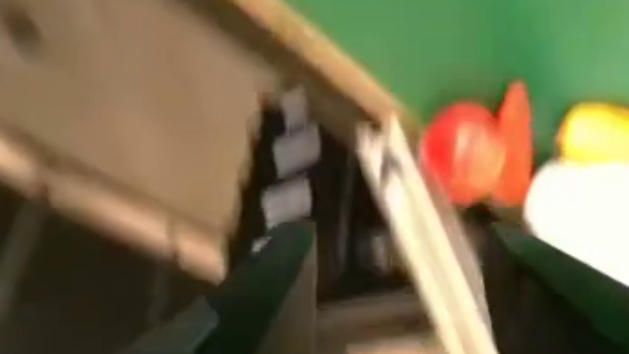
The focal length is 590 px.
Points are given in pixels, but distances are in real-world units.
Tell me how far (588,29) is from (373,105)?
83mm

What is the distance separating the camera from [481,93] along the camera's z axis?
22.3cm

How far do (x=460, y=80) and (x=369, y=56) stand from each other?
3.6 centimetres

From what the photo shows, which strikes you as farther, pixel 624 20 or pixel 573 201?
pixel 573 201

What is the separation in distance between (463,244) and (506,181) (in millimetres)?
31

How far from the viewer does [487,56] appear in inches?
8.16

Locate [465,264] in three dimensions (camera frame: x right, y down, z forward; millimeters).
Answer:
(60, 34, 229)

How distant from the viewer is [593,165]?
0.221 metres

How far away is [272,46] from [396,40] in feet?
0.148

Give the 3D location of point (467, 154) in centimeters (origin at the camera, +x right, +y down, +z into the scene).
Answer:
(5.8, -0.9, 22.0)

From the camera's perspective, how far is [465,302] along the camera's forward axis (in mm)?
226

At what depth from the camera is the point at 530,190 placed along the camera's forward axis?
0.235 meters

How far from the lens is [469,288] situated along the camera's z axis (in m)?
0.227

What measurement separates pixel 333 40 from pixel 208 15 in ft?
0.146

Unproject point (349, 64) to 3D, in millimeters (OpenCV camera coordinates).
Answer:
(14, -42, 219)

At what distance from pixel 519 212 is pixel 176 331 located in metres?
0.205

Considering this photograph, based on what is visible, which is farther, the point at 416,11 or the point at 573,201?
the point at 573,201

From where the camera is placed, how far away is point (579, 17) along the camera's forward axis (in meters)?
0.185

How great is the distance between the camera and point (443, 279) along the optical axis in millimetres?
228

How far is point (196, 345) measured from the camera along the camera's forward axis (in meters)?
0.065
